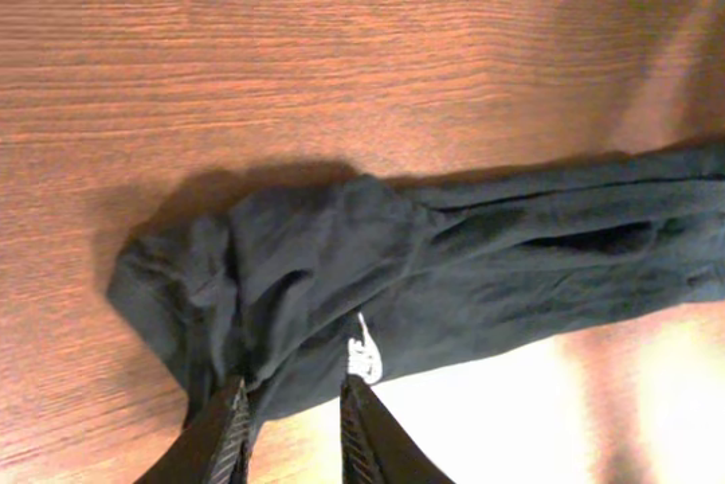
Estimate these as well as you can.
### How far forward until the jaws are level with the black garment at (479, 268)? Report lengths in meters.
0.191 meters

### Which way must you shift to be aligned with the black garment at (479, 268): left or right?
Right

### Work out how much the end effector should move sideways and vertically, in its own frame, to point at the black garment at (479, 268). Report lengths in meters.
Right: 0.126 meters, down: 0.075 meters

